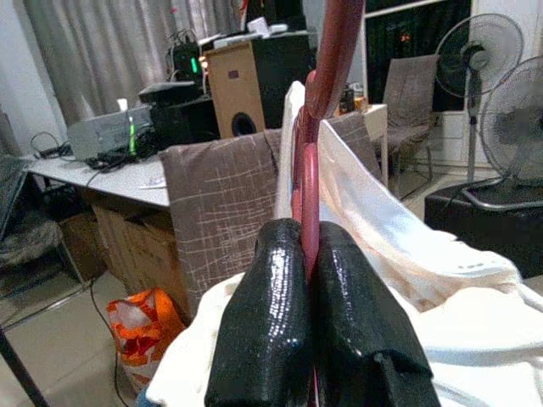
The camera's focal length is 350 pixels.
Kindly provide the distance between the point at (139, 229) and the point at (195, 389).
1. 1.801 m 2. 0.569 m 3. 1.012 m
3.
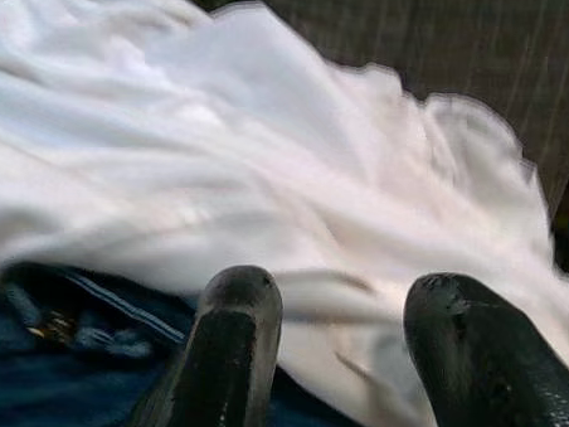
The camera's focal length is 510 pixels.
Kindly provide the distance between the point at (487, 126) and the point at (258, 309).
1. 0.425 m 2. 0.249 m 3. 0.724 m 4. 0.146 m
2.
